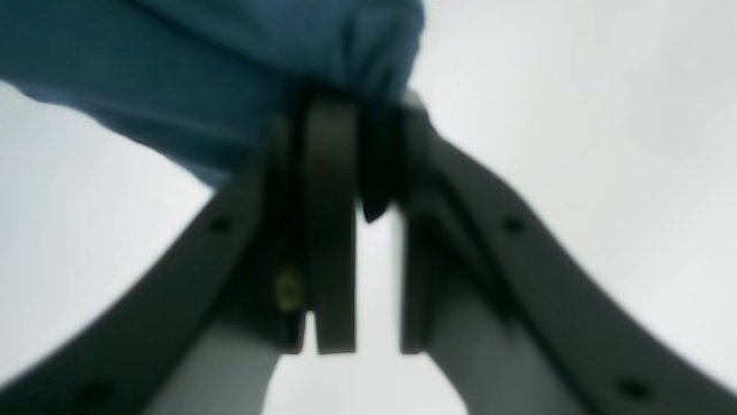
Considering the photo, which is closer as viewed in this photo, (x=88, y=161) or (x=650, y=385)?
(x=650, y=385)

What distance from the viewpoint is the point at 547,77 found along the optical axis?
38.9cm

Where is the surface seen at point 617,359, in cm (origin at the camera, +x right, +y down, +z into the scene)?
(2.4, 1.5, 6.2)

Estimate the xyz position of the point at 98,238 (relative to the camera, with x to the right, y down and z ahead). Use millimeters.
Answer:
(-147, 16, 343)

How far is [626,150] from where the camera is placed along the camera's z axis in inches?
15.21

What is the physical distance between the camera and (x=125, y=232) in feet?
1.131

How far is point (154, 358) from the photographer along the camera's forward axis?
63mm

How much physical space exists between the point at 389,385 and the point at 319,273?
0.263 metres

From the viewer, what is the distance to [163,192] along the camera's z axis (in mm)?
350

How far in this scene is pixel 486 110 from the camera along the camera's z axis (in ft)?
1.248

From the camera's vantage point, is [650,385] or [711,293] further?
[711,293]

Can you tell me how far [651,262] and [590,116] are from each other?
95 millimetres

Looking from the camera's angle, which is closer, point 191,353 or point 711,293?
point 191,353

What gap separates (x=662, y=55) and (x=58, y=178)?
0.375 meters

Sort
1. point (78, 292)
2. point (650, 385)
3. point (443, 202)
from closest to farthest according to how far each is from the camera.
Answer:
point (650, 385)
point (443, 202)
point (78, 292)

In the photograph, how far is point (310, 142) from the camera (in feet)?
0.322

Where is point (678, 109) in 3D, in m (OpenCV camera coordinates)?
(0.197, -0.063, 0.396)

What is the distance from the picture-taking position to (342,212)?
0.096 m

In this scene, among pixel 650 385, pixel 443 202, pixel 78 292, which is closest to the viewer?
pixel 650 385

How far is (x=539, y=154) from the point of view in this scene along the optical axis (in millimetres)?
380

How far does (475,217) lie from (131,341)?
44mm

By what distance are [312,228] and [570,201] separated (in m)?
0.309

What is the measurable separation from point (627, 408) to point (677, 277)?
0.358 meters
